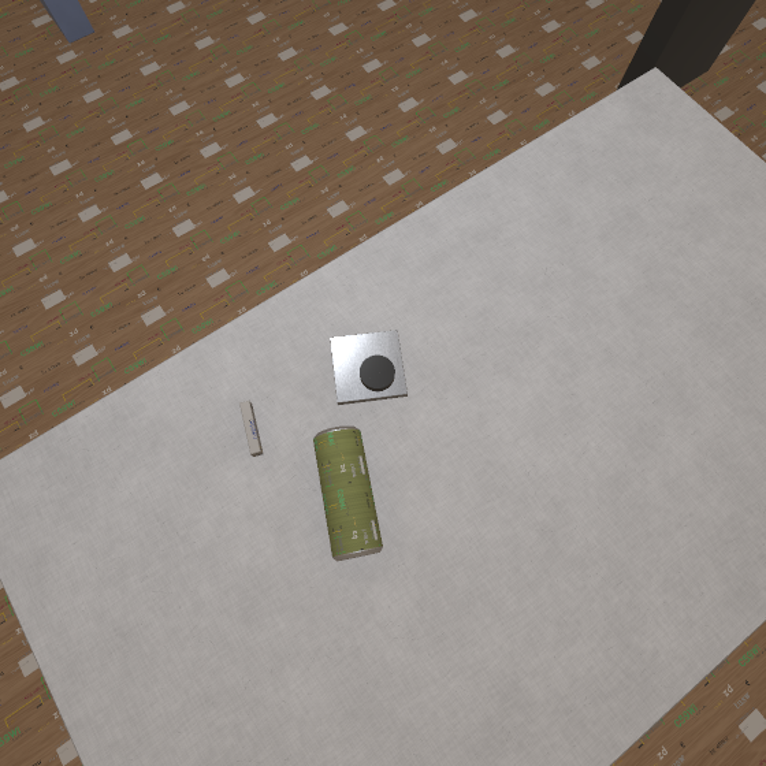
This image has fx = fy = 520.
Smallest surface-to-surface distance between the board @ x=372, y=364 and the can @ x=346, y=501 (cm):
3.7
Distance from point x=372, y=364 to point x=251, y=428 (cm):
15.7
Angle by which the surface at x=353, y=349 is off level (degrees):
0
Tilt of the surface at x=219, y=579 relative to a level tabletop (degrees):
0
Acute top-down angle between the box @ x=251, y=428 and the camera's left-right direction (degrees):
74
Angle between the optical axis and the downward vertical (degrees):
19
